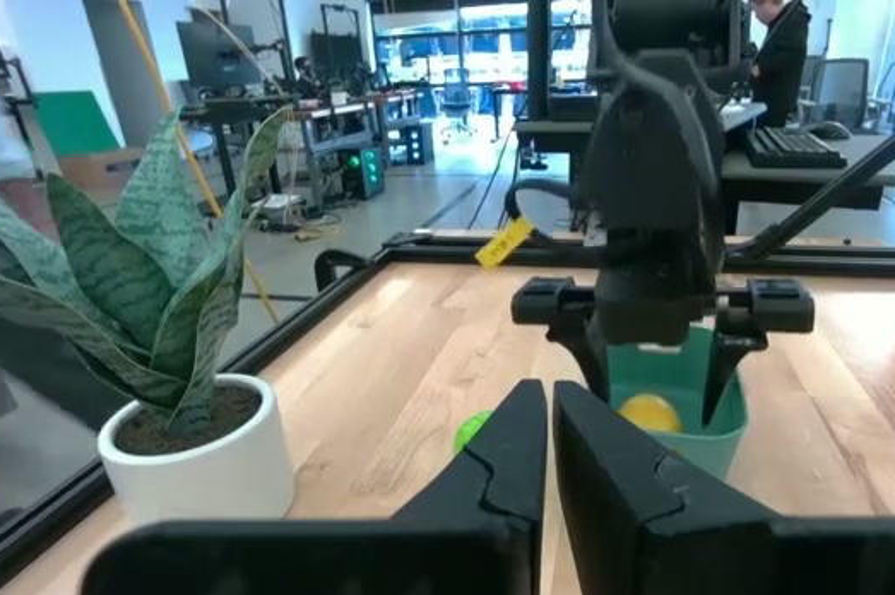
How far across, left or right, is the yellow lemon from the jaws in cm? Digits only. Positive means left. -8.7
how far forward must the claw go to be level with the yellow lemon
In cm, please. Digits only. 23.2
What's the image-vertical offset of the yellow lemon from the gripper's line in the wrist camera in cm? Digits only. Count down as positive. +13.4
